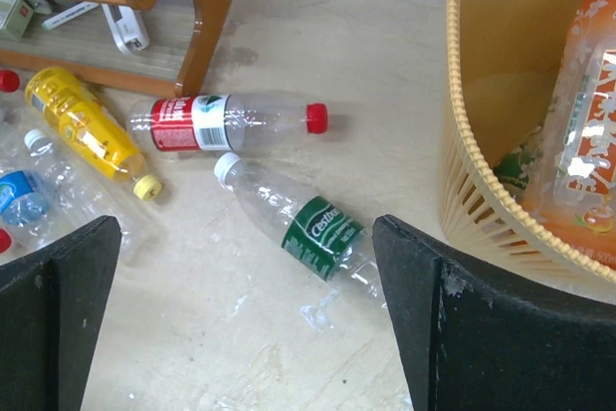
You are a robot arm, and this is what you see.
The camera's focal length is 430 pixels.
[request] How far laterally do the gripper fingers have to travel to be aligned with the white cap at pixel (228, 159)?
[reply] left: 21 mm
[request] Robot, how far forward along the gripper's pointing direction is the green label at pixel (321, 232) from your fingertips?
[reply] about 126 mm
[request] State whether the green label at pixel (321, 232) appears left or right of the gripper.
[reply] right
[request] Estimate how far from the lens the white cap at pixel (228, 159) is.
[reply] about 460 mm
